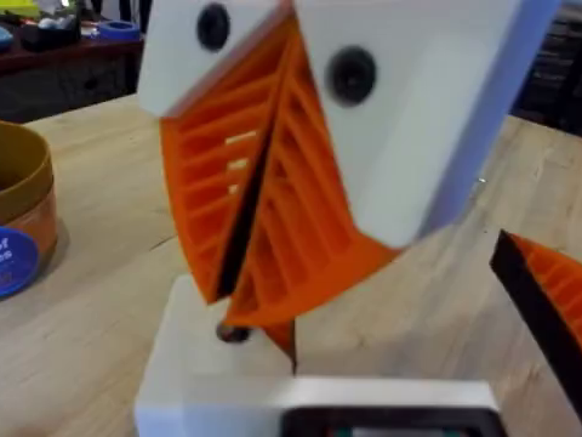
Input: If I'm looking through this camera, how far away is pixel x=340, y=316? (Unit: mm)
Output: About 381 millimetres
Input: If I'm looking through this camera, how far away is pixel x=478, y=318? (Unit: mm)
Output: About 400 millimetres
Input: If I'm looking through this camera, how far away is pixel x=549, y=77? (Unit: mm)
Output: About 1790 millimetres
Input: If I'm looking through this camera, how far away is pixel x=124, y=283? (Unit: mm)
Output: About 378 millimetres
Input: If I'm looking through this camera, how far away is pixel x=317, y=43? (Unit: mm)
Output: About 102 millimetres
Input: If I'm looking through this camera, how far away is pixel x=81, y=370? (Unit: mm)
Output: About 306 millimetres
